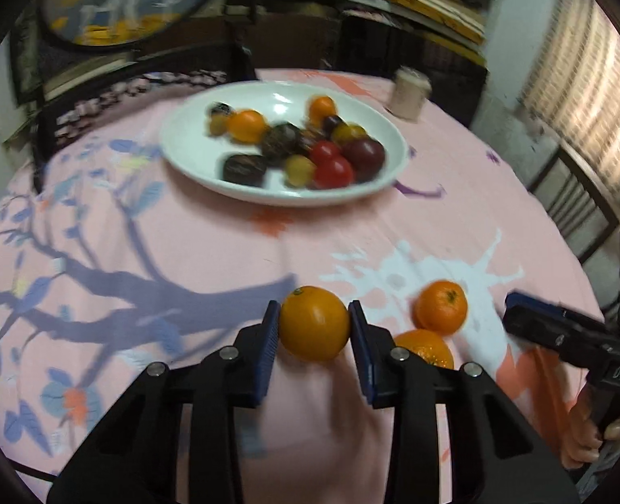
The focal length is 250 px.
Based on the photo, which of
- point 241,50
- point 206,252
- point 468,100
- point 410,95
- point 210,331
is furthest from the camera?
point 468,100

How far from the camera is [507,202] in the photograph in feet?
0.889

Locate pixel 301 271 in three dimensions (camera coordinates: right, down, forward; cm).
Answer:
(-0.6, 1.3, 16.5)

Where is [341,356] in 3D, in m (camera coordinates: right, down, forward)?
(0.018, 0.061, 0.135)

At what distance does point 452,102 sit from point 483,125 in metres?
0.312

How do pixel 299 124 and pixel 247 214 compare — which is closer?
pixel 247 214

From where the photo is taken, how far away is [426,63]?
4.615ft

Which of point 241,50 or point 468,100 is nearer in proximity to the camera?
point 241,50

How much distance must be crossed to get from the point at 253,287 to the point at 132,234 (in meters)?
0.108

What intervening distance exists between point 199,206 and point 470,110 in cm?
176.3

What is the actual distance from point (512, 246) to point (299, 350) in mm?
271

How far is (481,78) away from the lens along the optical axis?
0.998m

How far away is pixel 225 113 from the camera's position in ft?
0.750

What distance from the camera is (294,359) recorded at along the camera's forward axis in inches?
5.13

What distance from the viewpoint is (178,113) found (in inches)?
8.47

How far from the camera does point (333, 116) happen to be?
0.243m

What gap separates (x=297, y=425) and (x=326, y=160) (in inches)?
7.23

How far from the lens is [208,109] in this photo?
24.0cm

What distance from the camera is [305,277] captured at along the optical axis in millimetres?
162

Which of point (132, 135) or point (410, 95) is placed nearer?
point (132, 135)

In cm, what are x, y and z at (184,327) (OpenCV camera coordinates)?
(-7.4, 4.5, 12.9)

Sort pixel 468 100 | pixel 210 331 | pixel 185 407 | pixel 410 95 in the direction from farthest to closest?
pixel 468 100 → pixel 410 95 → pixel 210 331 → pixel 185 407

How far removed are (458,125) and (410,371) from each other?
54.7cm
